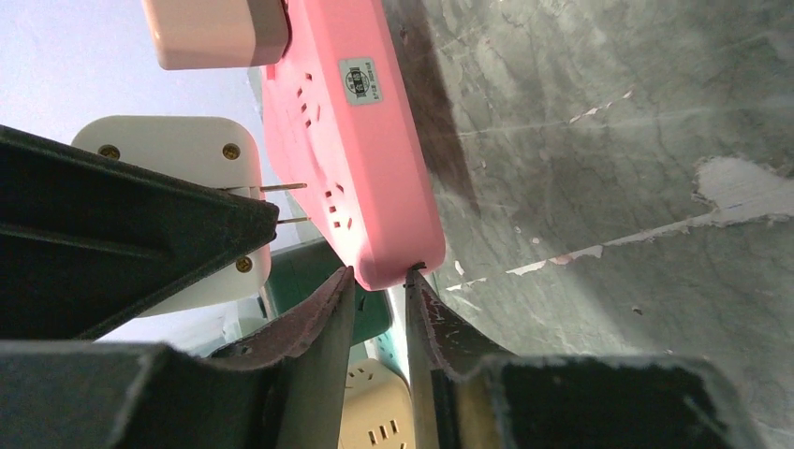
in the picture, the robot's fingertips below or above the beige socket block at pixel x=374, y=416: above
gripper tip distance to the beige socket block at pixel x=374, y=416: 11.4 centimetres
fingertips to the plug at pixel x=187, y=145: 7.9 centimetres
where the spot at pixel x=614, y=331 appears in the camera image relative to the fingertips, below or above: below
